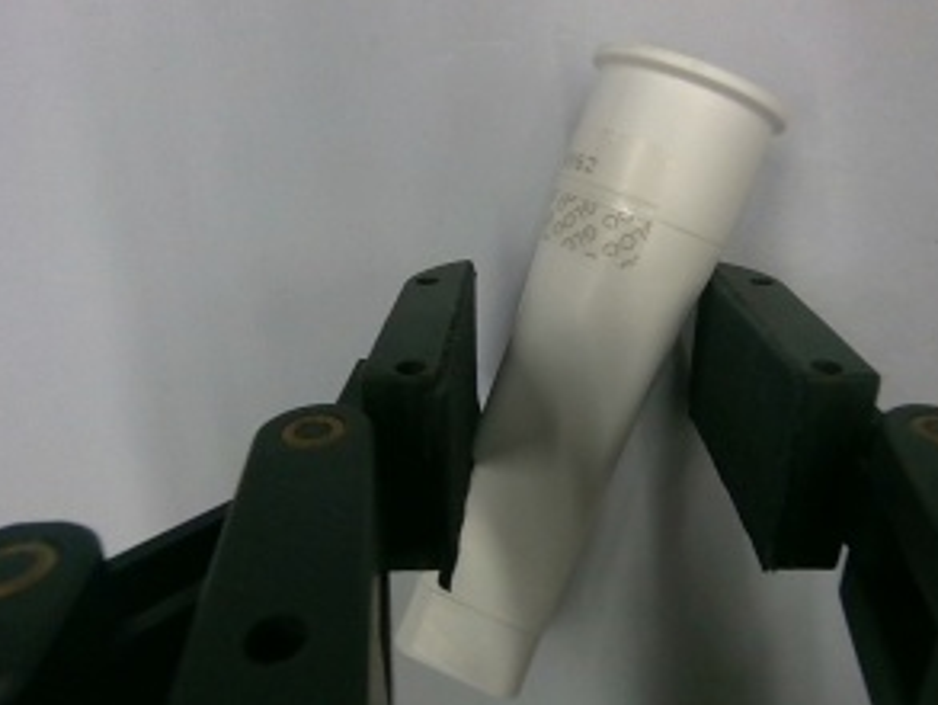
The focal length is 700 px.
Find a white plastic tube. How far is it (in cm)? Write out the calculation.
Location: (680, 123)
Edge pixels: (422, 662), (702, 64)
Span in pixels = √((702 - 422)² + (662 - 64)²) = 660 px
Physical span ≈ 8.5 cm
Distance = focal length · physical span / span in pixels = 700 · 8.5 / 660 = 9.0 cm
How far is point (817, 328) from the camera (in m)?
0.077
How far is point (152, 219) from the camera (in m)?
0.120
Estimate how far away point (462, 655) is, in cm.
9.4
